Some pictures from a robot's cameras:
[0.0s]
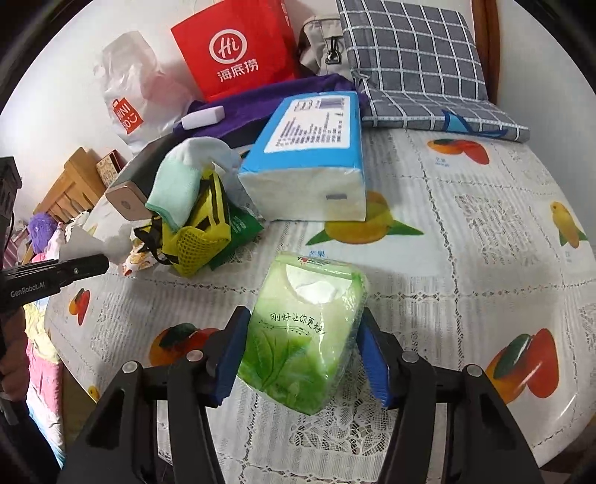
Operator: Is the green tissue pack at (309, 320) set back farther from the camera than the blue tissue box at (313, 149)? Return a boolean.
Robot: false
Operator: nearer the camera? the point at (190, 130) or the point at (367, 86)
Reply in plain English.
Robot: When the point at (190, 130) and the point at (367, 86) are compared by distance to the camera, the closer is the point at (367, 86).
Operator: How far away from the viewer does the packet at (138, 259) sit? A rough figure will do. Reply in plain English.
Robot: The camera sees the packet at (138, 259) at a depth of 20 cm.
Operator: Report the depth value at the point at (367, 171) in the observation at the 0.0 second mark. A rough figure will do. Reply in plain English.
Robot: The distance from the camera to the point at (367, 171) in the observation at the 0.0 second mark is 21 cm.
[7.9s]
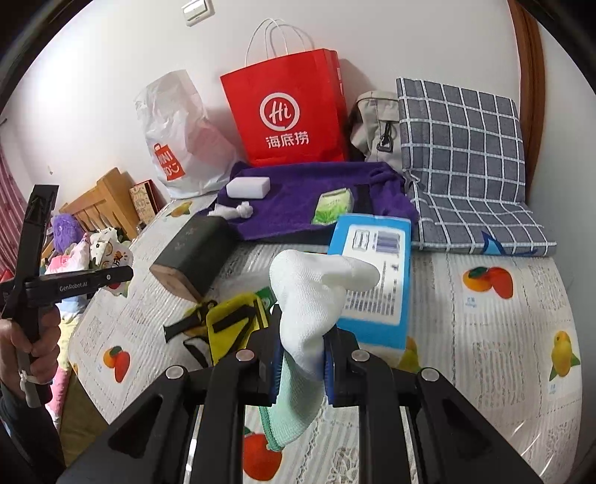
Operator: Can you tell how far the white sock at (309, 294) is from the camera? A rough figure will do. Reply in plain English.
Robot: The z-distance from the camera to the white sock at (309, 294) is 10 cm.
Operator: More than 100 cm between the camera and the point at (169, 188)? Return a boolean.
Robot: false
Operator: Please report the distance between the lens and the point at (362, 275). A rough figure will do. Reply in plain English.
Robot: From the look of it, the point at (362, 275) is 11 cm from the camera.
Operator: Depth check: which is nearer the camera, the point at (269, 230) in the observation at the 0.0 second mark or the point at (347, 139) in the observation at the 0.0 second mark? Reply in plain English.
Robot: Looking at the point at (269, 230) in the observation at the 0.0 second mark and the point at (347, 139) in the observation at the 0.0 second mark, what sits nearer the lens is the point at (347, 139) in the observation at the 0.0 second mark.
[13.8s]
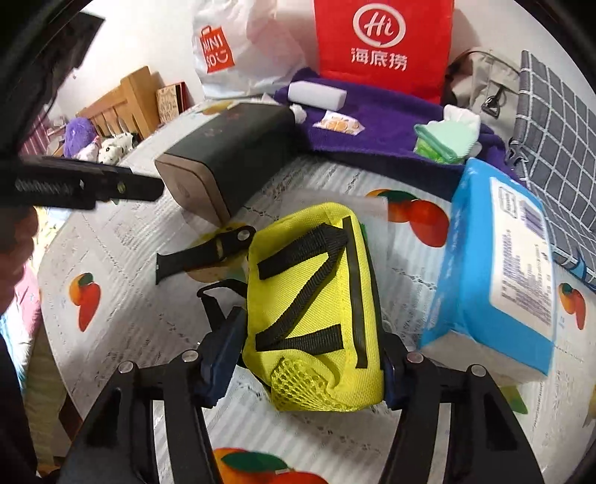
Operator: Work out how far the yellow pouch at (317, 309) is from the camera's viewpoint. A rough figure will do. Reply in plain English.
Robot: The depth of the yellow pouch at (317, 309) is 10 cm.
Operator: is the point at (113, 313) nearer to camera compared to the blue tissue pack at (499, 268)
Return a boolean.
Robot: false
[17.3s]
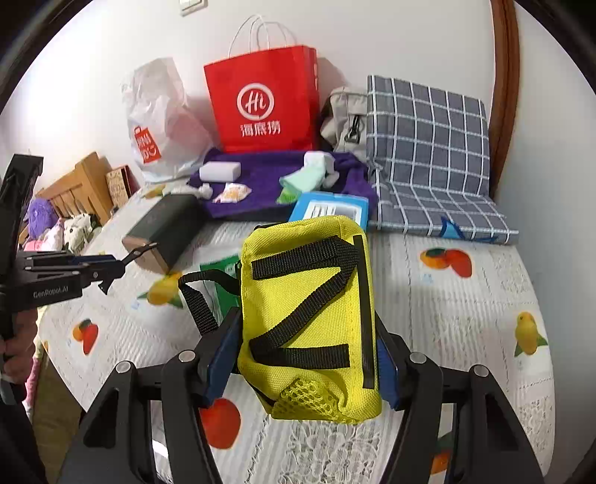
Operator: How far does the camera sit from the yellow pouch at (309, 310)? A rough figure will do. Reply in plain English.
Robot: The yellow pouch at (309, 310) lies at roughly 10 cm from the camera.
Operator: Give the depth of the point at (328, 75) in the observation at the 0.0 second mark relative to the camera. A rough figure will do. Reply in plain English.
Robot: Relative to the camera, the point at (328, 75) in the observation at the 0.0 second mark sits at a depth of 35 cm.
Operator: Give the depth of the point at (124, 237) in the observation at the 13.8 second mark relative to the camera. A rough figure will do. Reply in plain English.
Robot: From where the picture was taken, the point at (124, 237) in the observation at the 13.8 second mark is about 19 cm away.
